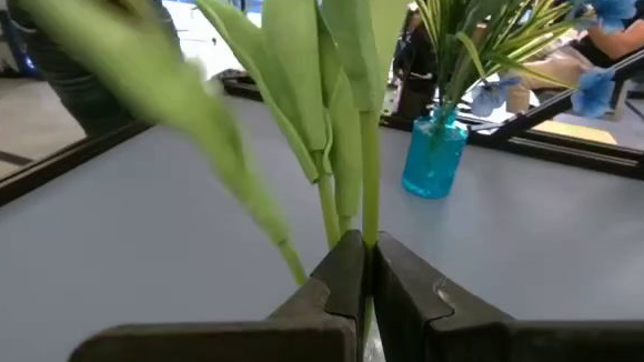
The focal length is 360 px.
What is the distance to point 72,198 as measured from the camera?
1.286 feet

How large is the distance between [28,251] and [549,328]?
1.351ft

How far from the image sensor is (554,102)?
0.504m

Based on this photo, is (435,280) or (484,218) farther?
(484,218)

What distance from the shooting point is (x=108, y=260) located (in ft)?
1.063

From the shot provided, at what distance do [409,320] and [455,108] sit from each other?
35.8cm

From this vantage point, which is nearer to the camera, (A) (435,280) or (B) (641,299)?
(A) (435,280)

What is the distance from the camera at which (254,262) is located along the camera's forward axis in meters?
0.333

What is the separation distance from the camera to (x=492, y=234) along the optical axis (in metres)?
0.385

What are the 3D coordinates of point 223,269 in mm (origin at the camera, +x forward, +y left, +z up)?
(323, 88, -79)

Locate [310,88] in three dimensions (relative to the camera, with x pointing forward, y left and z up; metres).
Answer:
(0.109, 0.003, 0.028)

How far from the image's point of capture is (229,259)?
1.096 feet

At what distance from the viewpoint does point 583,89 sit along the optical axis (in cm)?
26.3

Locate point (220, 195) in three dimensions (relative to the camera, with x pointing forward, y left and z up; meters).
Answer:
(0.414, 0.116, -0.017)

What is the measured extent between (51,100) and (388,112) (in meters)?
2.799

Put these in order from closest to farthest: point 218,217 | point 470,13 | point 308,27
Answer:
1. point 308,27
2. point 470,13
3. point 218,217

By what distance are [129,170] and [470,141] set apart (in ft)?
1.613

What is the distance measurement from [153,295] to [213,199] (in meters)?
0.136

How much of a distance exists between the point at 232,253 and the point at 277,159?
0.183 meters

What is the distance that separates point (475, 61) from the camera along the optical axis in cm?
30.5

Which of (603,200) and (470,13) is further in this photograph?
(603,200)

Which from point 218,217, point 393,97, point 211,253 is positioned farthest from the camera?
point 393,97

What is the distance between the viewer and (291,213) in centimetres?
39.4
